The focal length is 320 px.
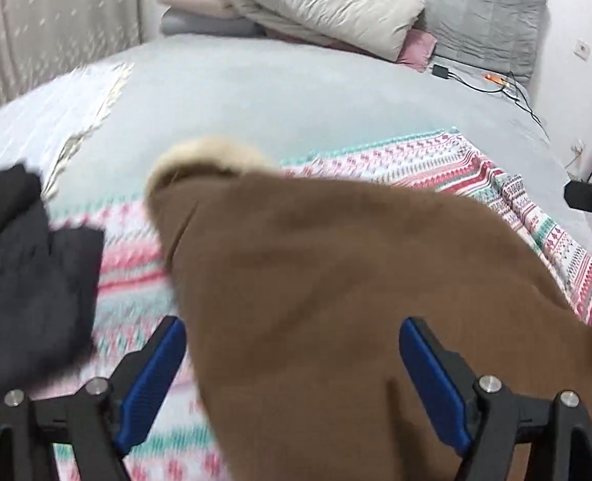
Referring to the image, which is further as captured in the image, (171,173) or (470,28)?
(470,28)

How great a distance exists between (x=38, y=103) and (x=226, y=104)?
0.693 m

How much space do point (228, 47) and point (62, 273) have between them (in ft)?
3.664

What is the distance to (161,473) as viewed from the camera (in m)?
0.162

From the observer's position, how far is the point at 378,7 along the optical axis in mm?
968

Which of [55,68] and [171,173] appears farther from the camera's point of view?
[55,68]

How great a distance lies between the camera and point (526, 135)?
2.407 ft

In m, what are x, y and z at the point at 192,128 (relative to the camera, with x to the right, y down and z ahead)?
(-0.190, -0.206, 0.537)

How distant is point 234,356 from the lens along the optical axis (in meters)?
0.145

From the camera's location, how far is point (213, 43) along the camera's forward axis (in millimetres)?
1092

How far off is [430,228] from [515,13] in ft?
5.466

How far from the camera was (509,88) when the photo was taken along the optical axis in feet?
3.480

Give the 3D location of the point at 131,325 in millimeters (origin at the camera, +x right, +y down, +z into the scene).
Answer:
(-142, 73, 241)

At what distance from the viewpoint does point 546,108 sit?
113.7 centimetres

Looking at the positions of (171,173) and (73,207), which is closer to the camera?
(171,173)

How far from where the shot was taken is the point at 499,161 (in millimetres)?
568

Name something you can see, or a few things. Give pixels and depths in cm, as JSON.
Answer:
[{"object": "patterned blanket", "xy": [557, 242], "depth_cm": 39.6}]

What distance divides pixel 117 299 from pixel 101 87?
0.809 meters
